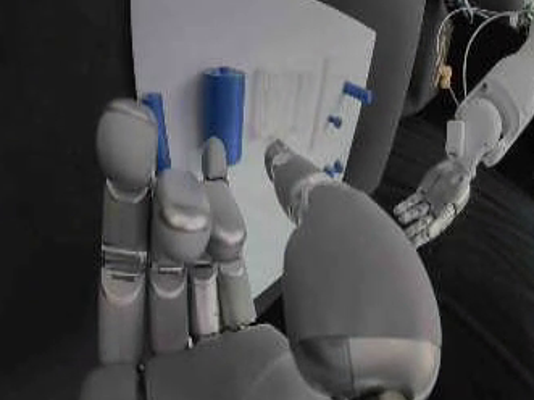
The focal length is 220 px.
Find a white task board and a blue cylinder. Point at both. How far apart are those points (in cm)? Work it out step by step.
White task board: at (294, 50), depth ≈ 21.7 cm
Blue cylinder: at (225, 89), depth ≈ 15.3 cm
Difference across the image ≈ 9.4 cm
Depth difference = 21.7 - 15.3 = 6.4 cm
Distance = √(difference across the image² + depth difference²) = √(9.4² + 6.4²) = 11.4 cm
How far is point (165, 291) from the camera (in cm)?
8.4
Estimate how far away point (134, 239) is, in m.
0.076
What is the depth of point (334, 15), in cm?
23.7
